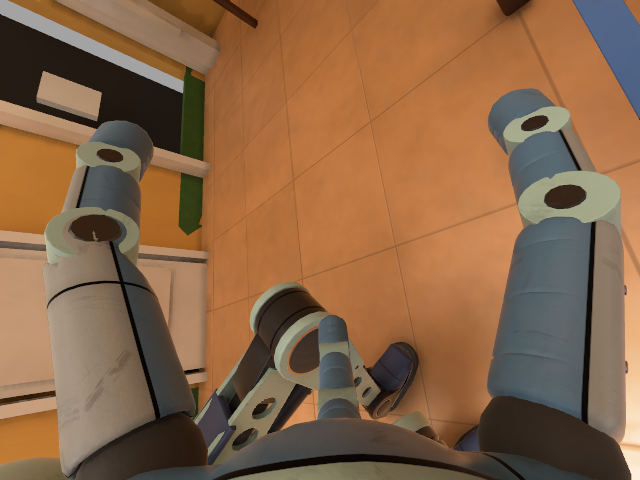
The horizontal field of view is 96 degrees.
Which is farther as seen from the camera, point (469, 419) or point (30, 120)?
point (30, 120)

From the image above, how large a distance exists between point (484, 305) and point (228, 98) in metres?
1.683

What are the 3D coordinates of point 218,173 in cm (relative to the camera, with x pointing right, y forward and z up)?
(-56.8, 162.5, 37.2)

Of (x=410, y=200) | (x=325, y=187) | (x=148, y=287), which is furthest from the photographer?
(x=325, y=187)

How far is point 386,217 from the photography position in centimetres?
71.6

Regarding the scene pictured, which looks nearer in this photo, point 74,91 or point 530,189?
point 530,189

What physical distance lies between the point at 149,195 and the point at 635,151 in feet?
5.904

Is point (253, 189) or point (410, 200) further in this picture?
point (253, 189)

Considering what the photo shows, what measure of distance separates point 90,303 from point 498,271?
1.929ft

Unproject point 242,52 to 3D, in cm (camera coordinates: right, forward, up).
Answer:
(-42.5, 159.3, 102.9)

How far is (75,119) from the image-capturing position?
5.408 feet

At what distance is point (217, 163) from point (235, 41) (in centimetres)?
73.3

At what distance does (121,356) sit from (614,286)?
0.285ft

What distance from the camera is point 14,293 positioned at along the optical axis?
1.060 metres

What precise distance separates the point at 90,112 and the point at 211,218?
2.603ft

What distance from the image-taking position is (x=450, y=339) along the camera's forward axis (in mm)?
563

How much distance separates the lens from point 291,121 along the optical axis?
111.2 centimetres

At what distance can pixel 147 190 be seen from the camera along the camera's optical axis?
1.573 m

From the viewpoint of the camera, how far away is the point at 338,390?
134 mm

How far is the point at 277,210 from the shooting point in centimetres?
110.4

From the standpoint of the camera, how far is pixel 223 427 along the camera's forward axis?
13.78 inches

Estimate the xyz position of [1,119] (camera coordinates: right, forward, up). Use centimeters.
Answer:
(-134.4, 122.5, 50.9)

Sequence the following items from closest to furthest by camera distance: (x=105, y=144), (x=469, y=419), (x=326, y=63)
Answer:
(x=105, y=144), (x=469, y=419), (x=326, y=63)
